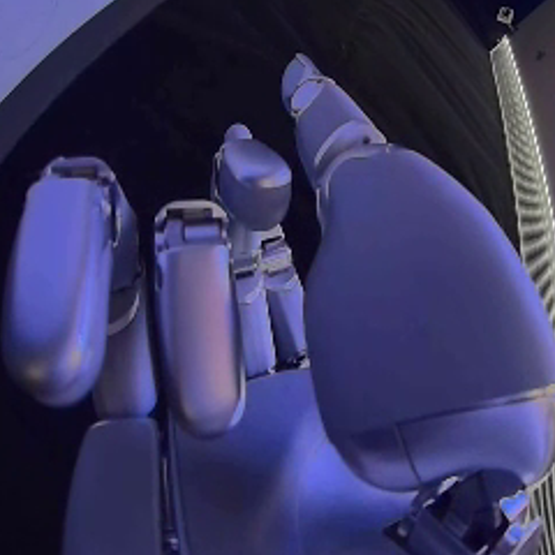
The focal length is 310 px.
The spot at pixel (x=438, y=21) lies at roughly 66.6 inches from the camera.
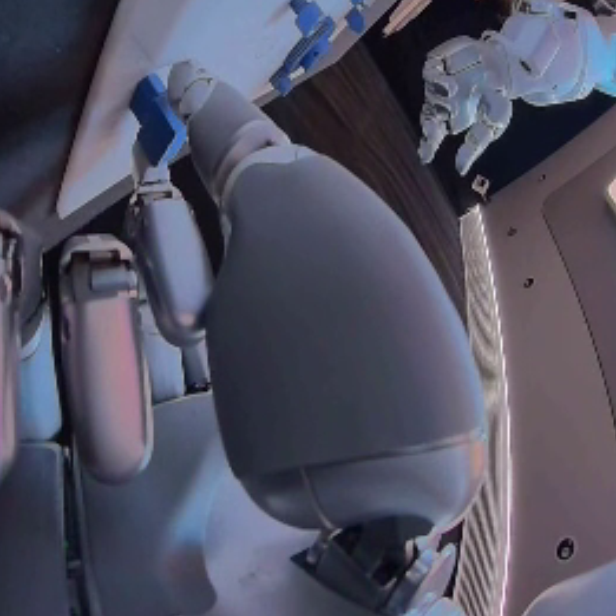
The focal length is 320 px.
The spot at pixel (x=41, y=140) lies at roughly 3.2 inches from the camera.
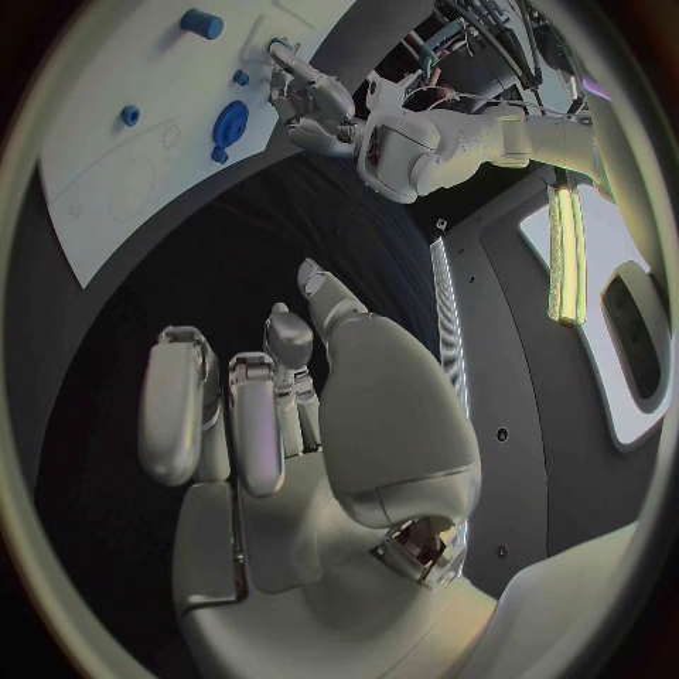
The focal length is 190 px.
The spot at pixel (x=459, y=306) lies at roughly 70.6 inches from the camera.
